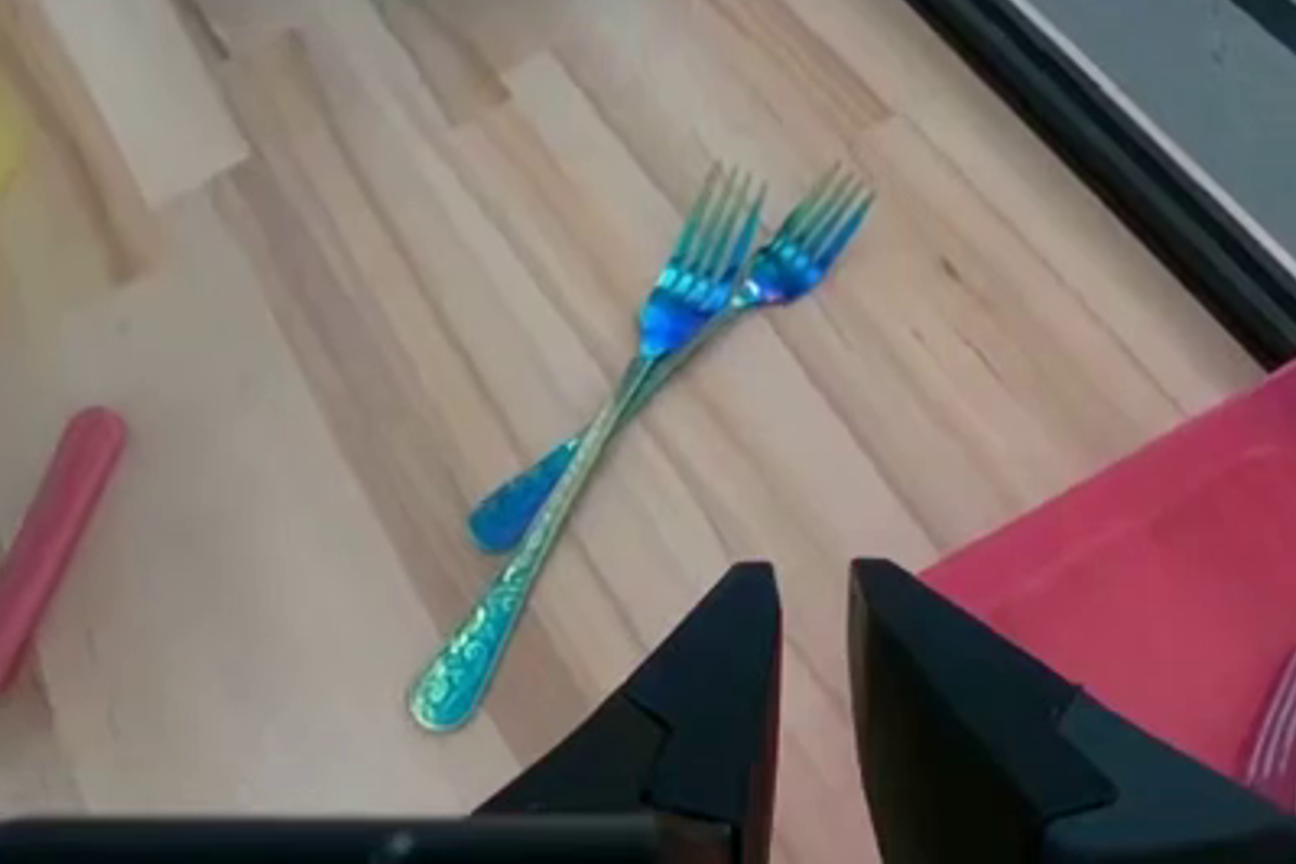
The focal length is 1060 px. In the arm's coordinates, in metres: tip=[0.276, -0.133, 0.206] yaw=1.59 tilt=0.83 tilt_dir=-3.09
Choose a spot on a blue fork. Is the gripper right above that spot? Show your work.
Blue fork: at (699, 287)
Going straight down, the gripper lands at: (782, 821)
Offset right in the image ≈ -0.027 m
Offset up in the image ≈ 0.175 m
Image right, in the arm's axes = (cos(yaw), sin(yaw)) = (cos(1.59), sin(1.59)) = (-0.019, 1.000)
Image up, in the arm's axes = (-sin(yaw), cos(yaw)) = (-1.000, -0.019)
Move = offset right * image right + offset up * image up = -0.027 * (-0.019, 1.000) + 0.175 * (-1.000, -0.019) = (-0.174, -0.030) m
Target = tip + move = (0.276, -0.133) + (-0.174, -0.030) = (0.102, -0.163) m
Distance to move = sqrt((-0.174)^2 + (-0.030)^2) = 0.177 m
Lined up (within 0.02 m)? 0.177 >= 0.02, so no
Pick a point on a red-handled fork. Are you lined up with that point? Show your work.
Red-handled fork: at (92, 443)
Going straight down, the gripper lands at: (782, 821)
Offset right in the image ≈ -0.228 m
Offset up in the image ≈ 0.115 m
Image right, in the arm's axes = (cos(yaw), sin(yaw)) = (cos(1.59), sin(1.59)) = (-0.019, 1.000)
Image up, in the arm's axes = (-sin(yaw), cos(yaw)) = (-1.000, -0.019)
Move = offset right * image right + offset up * image up = -0.228 * (-0.019, 1.000) + 0.115 * (-1.000, -0.019) = (-0.111, -0.230) m
Target = tip + move = (0.276, -0.133) + (-0.111, -0.230) = (0.165, -0.363) m
Distance to move = sqrt((-0.111)^2 + (-0.230)^2) = 0.255 m
Lined up (within 0.02 m)? 0.255 >= 0.02, so no
